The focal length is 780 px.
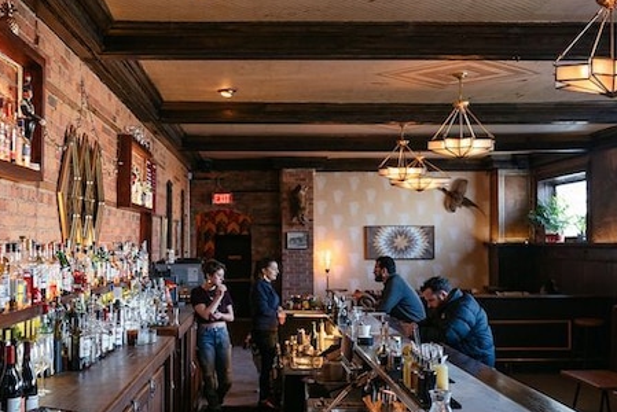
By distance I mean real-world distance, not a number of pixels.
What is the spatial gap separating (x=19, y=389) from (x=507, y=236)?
488 inches

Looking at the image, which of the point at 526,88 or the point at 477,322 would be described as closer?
the point at 477,322

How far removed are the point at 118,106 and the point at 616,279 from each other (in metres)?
7.77

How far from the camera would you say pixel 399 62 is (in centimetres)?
674

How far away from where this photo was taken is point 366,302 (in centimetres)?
1078

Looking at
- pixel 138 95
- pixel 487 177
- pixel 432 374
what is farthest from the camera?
pixel 487 177

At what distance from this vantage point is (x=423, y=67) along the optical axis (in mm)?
6978

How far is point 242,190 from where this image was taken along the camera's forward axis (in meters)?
15.1

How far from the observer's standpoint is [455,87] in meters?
7.89

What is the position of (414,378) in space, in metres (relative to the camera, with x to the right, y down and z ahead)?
(0.47, 0.78, 3.53)

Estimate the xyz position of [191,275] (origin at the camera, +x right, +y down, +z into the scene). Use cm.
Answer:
(-146, 87, 965)

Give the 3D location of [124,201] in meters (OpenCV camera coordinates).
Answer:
(-1.67, -0.04, 7.00)

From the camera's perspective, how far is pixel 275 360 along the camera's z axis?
8397 mm

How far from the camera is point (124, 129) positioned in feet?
23.8

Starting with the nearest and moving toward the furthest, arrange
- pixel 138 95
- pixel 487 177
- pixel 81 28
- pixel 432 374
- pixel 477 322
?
pixel 432 374
pixel 81 28
pixel 477 322
pixel 138 95
pixel 487 177

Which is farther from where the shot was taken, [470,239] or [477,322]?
[470,239]

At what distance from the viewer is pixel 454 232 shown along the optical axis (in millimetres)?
15026

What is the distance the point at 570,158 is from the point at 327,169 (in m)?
4.40

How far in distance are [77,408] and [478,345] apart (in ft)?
12.0

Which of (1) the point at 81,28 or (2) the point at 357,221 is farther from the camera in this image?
(2) the point at 357,221

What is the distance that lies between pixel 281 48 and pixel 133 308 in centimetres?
230

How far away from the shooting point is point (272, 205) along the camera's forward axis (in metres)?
15.1

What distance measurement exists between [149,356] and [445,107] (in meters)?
5.10
